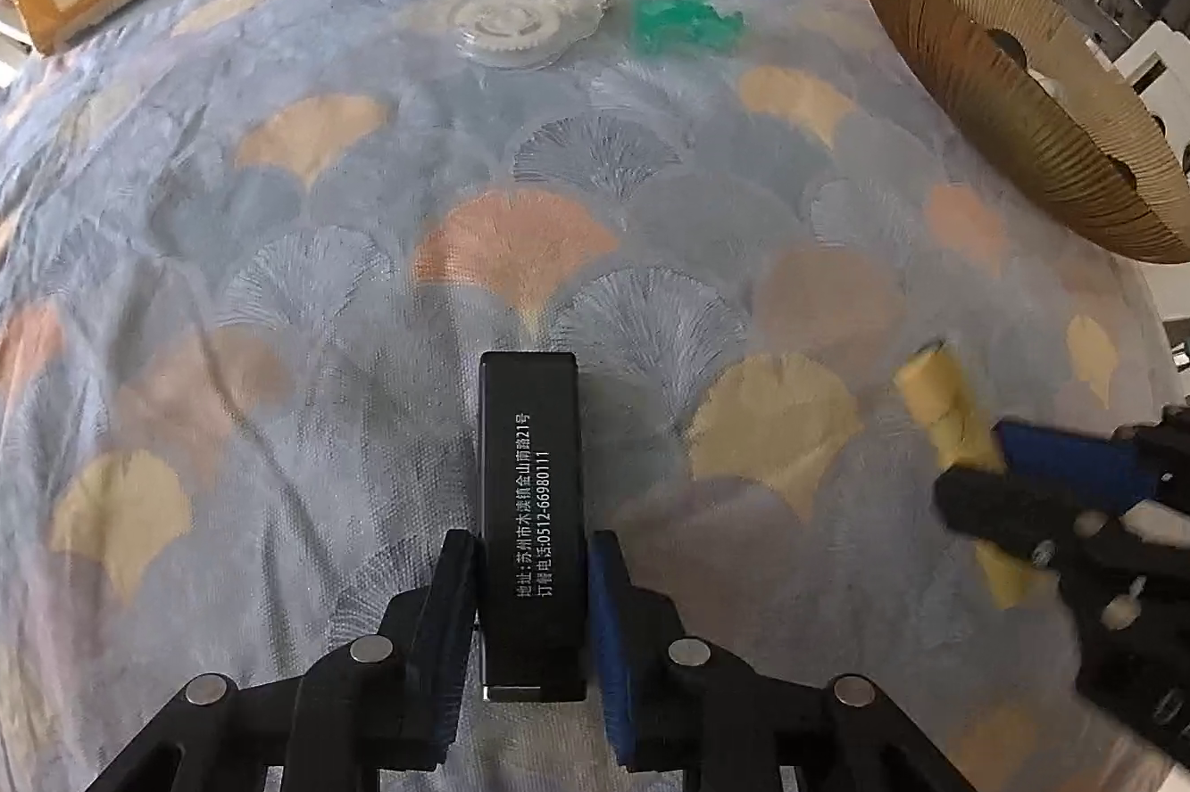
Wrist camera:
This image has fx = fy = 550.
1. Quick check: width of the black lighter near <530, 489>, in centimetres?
2.3 centimetres.
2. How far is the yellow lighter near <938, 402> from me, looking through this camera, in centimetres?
11.9 centimetres.
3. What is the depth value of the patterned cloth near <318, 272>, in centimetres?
15.0 centimetres.
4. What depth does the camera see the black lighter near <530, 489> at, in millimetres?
120 millimetres.
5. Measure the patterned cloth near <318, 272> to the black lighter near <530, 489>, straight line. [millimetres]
90 millimetres.
